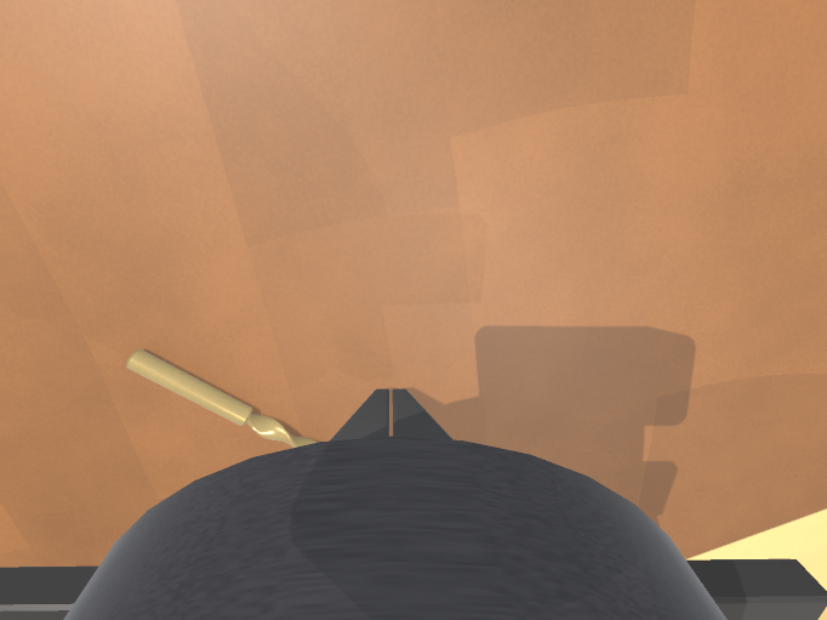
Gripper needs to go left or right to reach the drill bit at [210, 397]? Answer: left
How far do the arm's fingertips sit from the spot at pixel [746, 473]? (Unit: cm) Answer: 12.0
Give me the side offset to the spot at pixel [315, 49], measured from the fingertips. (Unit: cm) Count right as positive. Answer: -1.5
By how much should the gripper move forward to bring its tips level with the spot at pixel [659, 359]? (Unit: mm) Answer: 8
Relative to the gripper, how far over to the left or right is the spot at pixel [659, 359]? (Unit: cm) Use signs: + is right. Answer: +7.4
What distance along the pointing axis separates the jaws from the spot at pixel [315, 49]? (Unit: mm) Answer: 6
